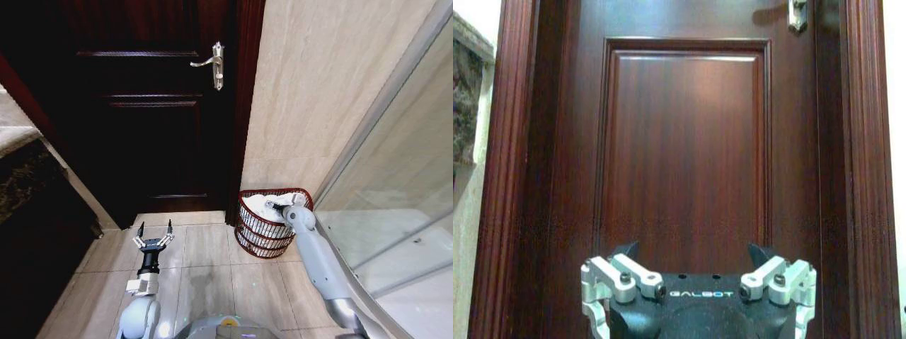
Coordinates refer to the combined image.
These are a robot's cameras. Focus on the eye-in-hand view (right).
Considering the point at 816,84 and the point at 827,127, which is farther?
the point at 816,84

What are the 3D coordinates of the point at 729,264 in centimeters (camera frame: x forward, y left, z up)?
(55.2, -11.0, -16.8)

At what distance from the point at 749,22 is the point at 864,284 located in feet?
1.689

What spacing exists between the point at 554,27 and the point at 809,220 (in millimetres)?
724

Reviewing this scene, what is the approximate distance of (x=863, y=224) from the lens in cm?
43.9

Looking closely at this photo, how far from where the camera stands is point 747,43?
60.3 cm

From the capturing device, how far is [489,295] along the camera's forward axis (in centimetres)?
45.3

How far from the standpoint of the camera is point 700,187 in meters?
0.573

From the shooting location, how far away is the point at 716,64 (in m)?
0.602

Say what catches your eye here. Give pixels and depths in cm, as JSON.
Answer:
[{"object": "door", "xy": [687, 155], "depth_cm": 58.2}]

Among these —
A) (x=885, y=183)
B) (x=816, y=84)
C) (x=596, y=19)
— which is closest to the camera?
(x=885, y=183)

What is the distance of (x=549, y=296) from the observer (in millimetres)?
556

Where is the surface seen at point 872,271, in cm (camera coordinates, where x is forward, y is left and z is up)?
(42.7, -34.9, -14.2)

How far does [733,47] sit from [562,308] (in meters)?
0.655

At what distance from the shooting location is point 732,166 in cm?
57.4

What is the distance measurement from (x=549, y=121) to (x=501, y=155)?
122 mm

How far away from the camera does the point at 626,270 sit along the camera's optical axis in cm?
14.5

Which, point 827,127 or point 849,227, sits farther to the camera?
point 827,127
